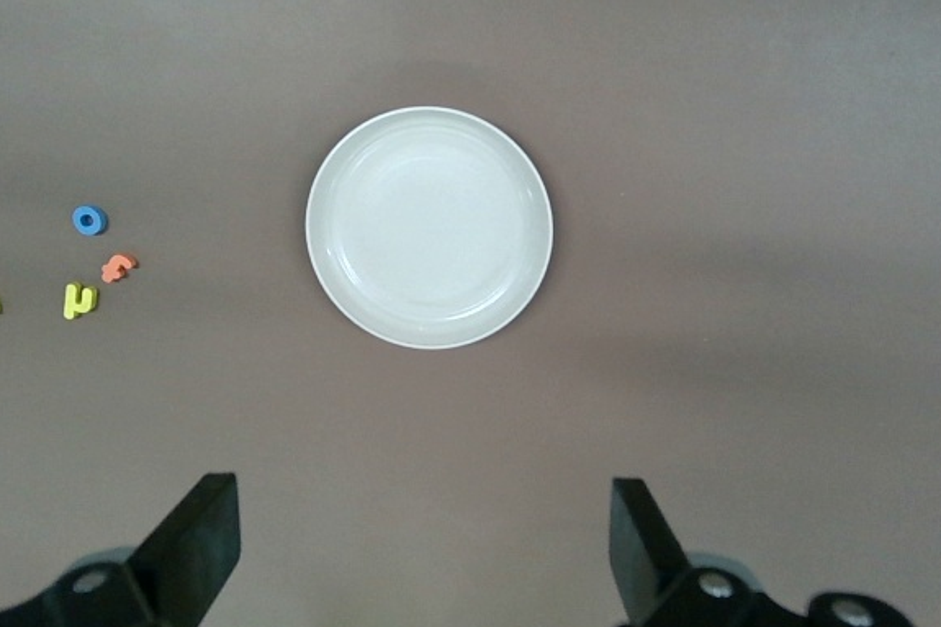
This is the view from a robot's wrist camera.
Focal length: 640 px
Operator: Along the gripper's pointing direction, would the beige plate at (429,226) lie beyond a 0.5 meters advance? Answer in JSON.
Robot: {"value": false}
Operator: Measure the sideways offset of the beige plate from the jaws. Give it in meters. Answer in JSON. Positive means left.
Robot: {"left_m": 0.021}
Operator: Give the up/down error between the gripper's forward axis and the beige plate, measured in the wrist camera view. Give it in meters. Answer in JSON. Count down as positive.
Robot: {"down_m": -0.046}
